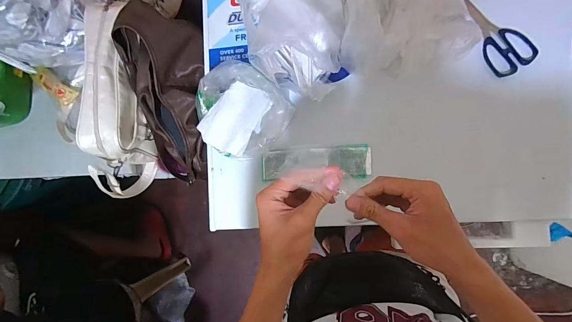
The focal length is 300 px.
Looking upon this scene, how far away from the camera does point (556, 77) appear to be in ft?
1.770

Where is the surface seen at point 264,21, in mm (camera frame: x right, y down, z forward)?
(-36, -226, 492)

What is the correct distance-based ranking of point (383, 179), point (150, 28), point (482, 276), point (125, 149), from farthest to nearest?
point (125, 149)
point (150, 28)
point (383, 179)
point (482, 276)

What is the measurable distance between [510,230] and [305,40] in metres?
0.491

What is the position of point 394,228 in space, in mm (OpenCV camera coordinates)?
(114, 72, 323)

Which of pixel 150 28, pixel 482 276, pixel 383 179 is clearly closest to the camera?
pixel 482 276

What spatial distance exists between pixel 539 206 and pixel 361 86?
1.219ft

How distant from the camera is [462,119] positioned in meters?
0.563

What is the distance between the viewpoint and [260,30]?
1.616ft

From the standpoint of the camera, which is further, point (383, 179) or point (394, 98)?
point (394, 98)

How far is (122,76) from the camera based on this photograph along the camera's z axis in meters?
0.595

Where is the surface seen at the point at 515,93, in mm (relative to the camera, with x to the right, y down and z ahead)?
(402, -118, 548)

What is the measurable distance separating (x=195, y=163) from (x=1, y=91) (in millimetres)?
529

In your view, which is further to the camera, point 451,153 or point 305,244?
point 451,153

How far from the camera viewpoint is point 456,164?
1.869ft

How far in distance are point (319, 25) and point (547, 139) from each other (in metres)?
0.442

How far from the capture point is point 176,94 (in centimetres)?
60.9

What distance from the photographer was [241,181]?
0.607 m

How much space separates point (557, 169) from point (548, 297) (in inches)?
43.77

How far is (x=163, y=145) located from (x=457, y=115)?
60.1 cm

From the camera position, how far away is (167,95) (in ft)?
1.975

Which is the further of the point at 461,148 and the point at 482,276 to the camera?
the point at 461,148

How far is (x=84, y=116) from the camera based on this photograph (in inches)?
22.24
